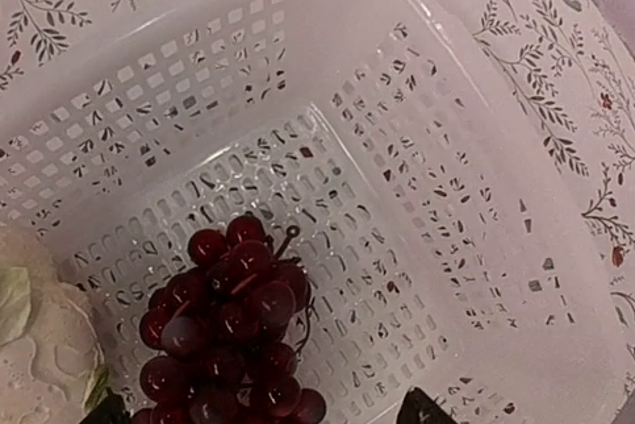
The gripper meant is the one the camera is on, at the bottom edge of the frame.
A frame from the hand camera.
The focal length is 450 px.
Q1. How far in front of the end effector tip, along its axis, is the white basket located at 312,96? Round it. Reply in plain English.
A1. About 0.19 m, forward only.

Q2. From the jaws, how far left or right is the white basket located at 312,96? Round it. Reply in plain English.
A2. Roughly 0.03 m to the right.

